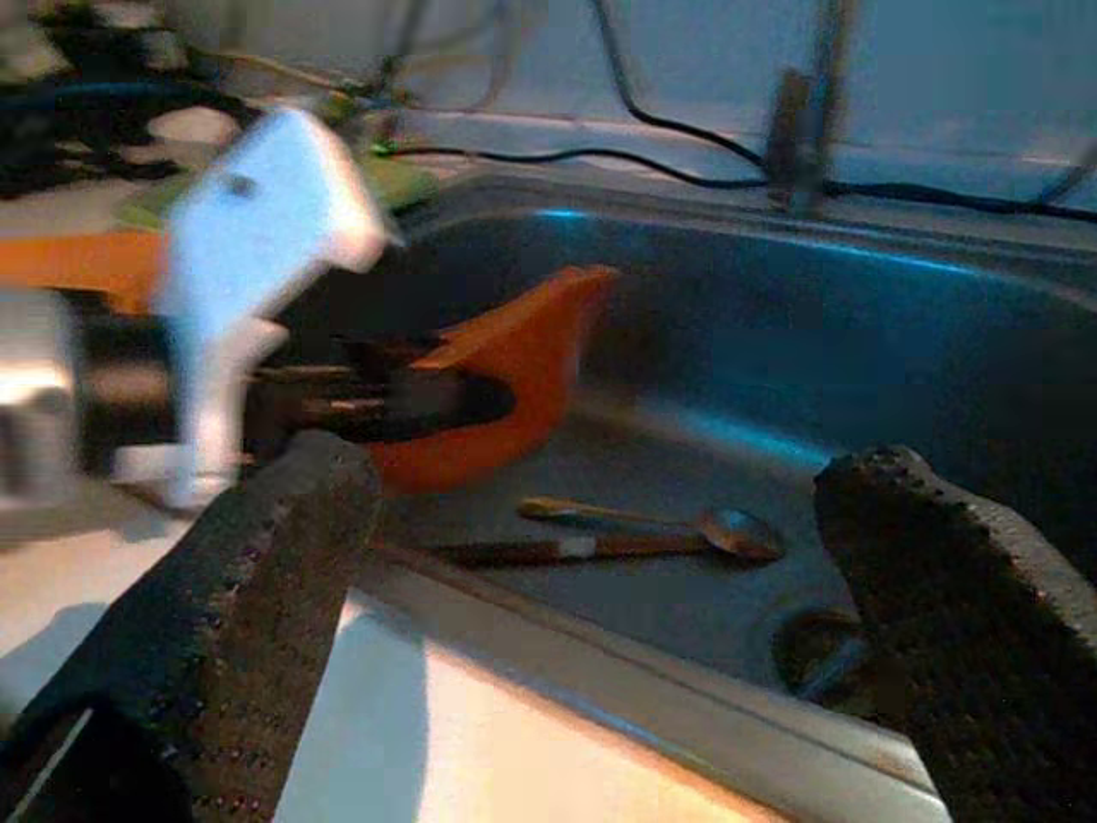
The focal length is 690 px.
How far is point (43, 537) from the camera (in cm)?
23.4
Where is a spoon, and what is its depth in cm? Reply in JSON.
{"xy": [737, 532], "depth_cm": 49.0}
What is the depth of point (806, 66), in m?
0.491
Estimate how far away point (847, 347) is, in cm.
48.0
